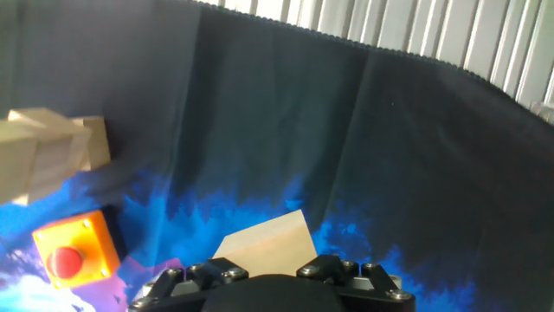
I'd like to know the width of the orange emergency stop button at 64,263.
0.039 meters
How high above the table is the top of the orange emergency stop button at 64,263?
0.084 meters
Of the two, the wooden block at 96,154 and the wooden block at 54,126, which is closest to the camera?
the wooden block at 54,126
